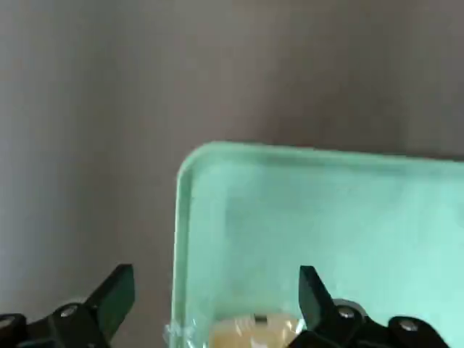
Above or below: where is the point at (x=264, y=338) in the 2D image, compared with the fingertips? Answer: below
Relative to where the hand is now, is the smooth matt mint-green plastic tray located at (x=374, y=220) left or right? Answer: right
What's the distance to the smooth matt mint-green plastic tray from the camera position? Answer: 8.7 inches
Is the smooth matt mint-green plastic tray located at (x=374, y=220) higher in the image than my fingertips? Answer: yes
